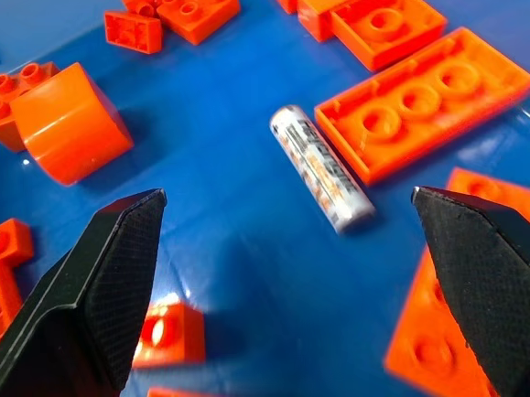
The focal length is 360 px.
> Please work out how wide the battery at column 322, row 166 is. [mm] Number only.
14
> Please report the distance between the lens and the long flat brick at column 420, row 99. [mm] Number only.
128
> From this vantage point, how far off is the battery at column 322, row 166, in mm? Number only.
120
